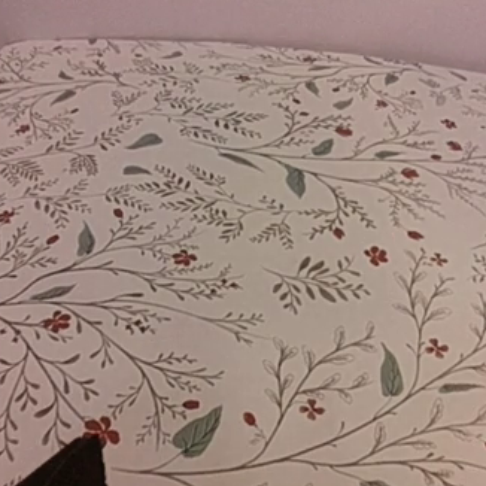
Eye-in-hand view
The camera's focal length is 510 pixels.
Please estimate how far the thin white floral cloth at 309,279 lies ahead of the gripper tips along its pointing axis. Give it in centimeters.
20.8
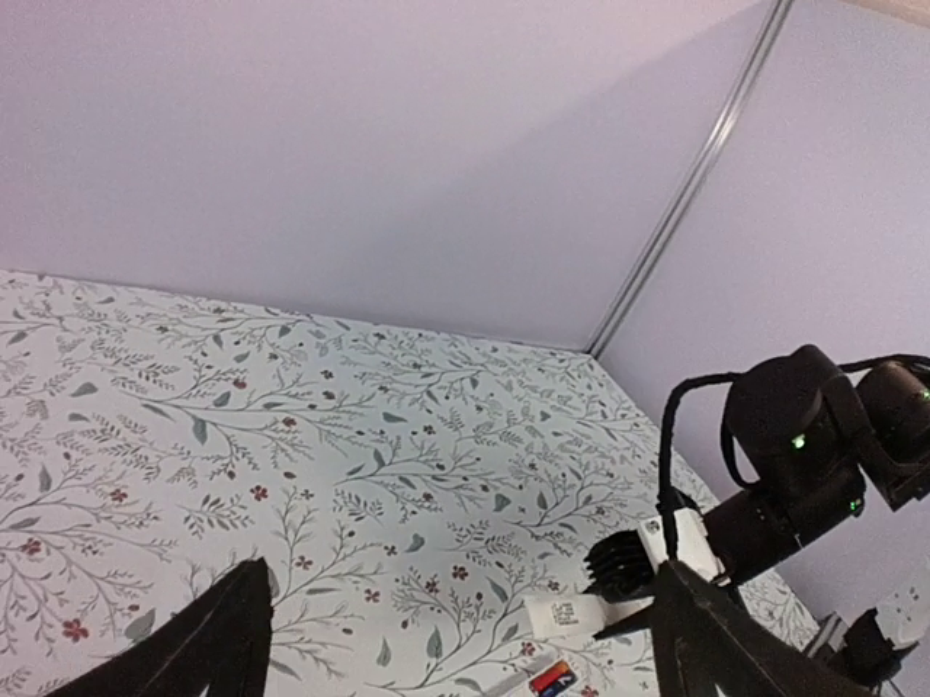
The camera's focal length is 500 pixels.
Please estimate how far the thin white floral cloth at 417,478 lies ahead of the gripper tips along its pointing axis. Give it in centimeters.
33.9
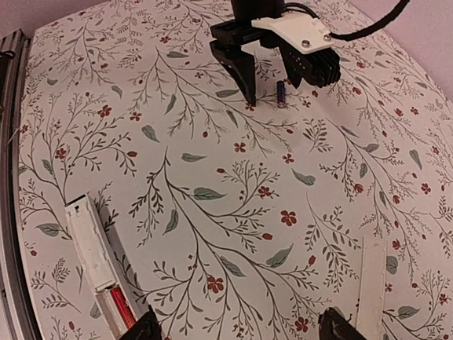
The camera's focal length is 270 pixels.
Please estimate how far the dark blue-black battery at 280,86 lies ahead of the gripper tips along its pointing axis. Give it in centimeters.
28.7
